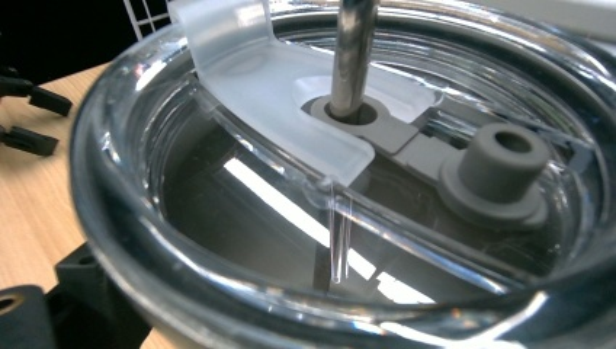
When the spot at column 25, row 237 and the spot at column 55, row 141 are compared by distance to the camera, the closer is the spot at column 25, row 237.
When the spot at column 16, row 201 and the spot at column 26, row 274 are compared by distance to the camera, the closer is the spot at column 26, row 274.
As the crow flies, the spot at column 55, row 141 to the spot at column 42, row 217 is 98 millimetres.
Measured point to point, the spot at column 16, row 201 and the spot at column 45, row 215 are 44 millimetres apart.
